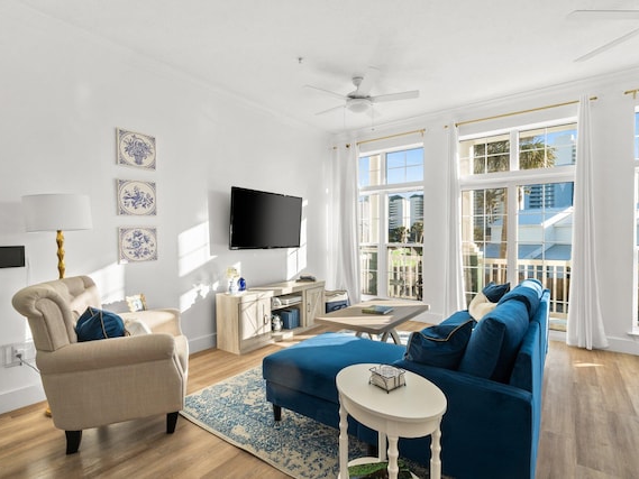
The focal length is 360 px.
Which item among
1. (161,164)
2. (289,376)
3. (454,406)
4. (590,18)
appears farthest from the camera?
(161,164)

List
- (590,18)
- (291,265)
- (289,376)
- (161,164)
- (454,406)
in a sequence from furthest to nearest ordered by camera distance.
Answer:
(291,265), (161,164), (590,18), (289,376), (454,406)

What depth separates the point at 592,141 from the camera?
3.84 m

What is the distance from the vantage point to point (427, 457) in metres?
1.78

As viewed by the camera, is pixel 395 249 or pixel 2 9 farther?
pixel 395 249

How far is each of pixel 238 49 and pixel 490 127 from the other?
3.20 metres

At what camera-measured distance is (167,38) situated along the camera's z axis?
316 cm

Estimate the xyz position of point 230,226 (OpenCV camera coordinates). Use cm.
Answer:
(-102, -16, 423)

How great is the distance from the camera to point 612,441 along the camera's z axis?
2140 millimetres

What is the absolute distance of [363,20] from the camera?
2.83 meters

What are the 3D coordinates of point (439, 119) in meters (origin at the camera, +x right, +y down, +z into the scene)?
(1.68, -1.67, 4.93)

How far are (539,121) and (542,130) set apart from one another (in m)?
0.18

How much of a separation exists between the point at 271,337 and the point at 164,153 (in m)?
2.34

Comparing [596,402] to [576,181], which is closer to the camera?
[596,402]

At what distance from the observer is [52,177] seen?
292cm

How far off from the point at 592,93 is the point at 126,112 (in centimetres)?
484

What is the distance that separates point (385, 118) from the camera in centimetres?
523

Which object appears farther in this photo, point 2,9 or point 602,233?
point 602,233

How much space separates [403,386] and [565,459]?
1.32 metres

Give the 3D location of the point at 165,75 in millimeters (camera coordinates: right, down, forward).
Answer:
(-1530, -1638, 3660)

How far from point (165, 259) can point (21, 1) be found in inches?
88.6

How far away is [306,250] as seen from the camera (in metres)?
5.52

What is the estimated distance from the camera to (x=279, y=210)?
4.80 m
